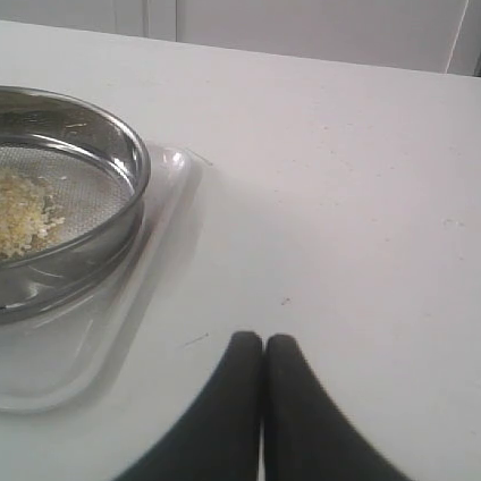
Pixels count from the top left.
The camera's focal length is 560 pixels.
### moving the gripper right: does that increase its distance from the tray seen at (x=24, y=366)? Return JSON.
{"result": true}

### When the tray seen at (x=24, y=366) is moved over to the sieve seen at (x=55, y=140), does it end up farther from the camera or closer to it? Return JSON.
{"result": "farther"}

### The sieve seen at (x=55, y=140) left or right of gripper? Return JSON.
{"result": "left"}

